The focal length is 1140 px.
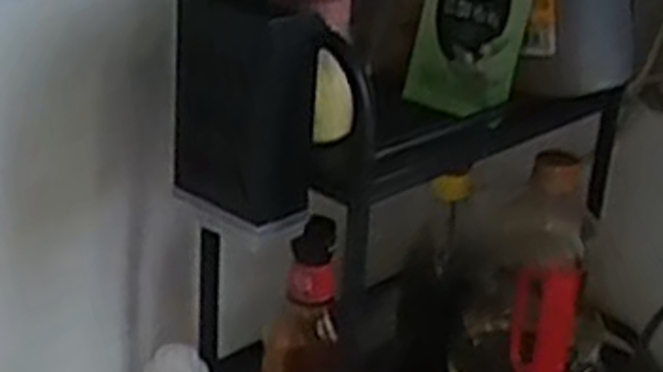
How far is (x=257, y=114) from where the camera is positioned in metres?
0.66

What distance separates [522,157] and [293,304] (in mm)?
207

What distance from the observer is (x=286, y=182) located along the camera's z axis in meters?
0.69

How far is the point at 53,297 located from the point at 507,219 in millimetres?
342

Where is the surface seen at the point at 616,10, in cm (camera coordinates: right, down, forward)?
(18.8, -11.6, 74.3)

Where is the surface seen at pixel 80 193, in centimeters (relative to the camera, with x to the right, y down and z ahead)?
(-16.7, 0.5, 76.3)

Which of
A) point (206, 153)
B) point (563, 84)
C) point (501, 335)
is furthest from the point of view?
point (501, 335)

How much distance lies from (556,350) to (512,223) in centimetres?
10.2

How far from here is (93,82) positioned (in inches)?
29.26

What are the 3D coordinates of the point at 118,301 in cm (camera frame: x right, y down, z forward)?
(-15.3, 8.3, 82.3)

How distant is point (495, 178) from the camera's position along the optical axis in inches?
34.91

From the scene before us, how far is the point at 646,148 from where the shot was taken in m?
0.91

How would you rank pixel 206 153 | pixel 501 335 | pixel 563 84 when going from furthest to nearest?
pixel 501 335 → pixel 563 84 → pixel 206 153

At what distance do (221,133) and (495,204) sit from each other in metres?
0.29

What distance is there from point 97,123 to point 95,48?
1.98 inches

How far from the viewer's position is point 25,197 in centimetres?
75.6

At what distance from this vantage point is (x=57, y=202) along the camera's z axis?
0.76 meters

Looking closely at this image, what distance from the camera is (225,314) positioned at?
827 millimetres

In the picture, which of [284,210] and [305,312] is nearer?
[284,210]

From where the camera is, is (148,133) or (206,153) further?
(148,133)

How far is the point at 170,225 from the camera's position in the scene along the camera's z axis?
32.62 inches

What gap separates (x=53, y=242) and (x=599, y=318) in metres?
0.42
